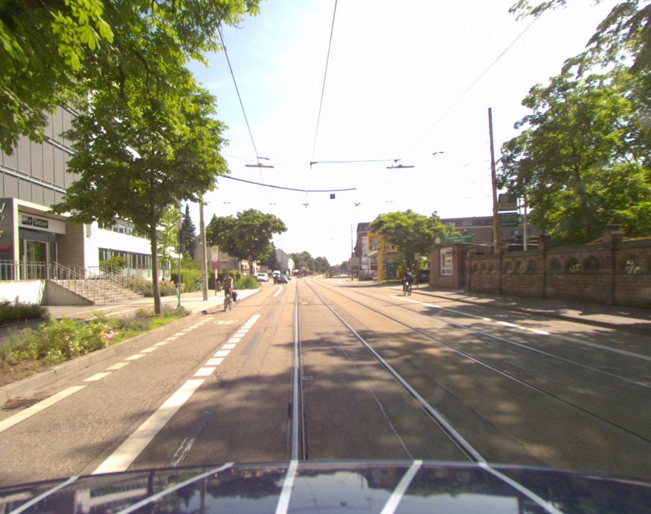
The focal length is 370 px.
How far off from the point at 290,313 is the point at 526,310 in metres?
9.26

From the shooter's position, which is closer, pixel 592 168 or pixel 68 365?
pixel 68 365

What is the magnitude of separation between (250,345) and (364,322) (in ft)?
15.4

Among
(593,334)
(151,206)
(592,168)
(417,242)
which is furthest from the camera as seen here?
(417,242)

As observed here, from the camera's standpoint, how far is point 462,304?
19428 mm

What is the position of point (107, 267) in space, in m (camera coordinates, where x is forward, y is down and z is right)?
(25.19, 0.74, -15.95)

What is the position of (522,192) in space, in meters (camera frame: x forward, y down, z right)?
(17.99, -2.91, 8.93)

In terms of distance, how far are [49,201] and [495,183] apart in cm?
2827

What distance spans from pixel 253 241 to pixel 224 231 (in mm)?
3730

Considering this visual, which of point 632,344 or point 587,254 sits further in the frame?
point 587,254

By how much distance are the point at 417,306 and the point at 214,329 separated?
10.3m

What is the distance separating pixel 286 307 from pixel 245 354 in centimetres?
1009

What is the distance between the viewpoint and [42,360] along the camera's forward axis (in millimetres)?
6327

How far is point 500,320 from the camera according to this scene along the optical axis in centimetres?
1256

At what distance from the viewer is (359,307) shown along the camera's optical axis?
17044mm

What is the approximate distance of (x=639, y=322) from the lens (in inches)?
442

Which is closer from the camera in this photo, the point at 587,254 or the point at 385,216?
the point at 587,254

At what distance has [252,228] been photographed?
39862 mm

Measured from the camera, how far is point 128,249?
115 ft

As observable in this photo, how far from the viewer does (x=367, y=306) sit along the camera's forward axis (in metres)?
17.8

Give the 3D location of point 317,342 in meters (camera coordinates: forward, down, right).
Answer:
(8.67, 2.06, -0.25)

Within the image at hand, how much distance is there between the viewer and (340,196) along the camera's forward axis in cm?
2194

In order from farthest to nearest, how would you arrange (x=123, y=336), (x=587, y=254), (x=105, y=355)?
1. (x=587, y=254)
2. (x=123, y=336)
3. (x=105, y=355)
